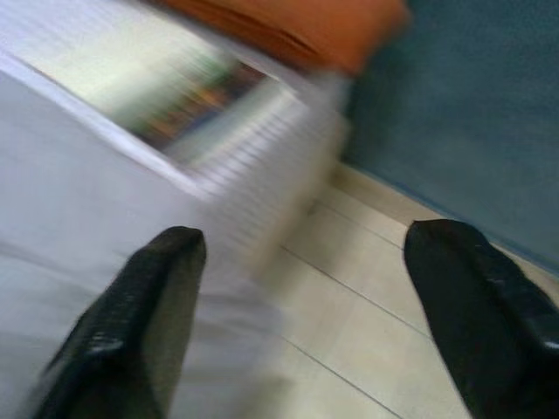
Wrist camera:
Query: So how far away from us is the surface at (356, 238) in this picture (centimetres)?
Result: 88.0 cm, roughly.
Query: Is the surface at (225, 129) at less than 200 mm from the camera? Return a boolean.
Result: false
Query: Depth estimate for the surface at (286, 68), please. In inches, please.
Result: I'd estimate 19.2 in.
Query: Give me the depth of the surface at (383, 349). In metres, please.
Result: About 0.750 m.
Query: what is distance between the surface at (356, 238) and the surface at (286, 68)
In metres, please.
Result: It comes to 0.510 m.
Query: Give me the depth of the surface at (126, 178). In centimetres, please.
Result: Roughly 34.1 cm from the viewpoint.
